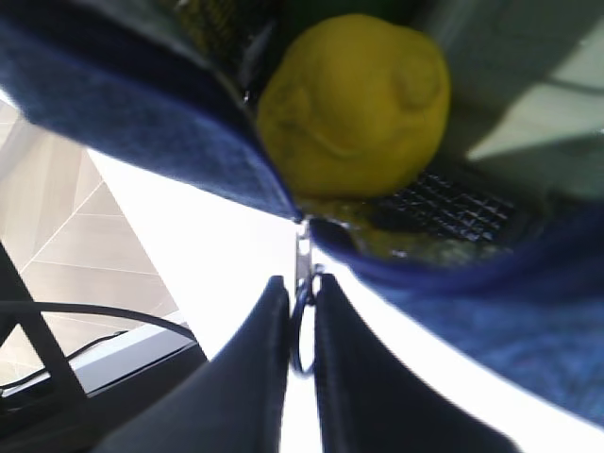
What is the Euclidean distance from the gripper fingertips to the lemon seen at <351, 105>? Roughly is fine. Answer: approximately 0.06 m
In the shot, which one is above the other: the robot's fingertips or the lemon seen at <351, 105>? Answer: the lemon seen at <351, 105>
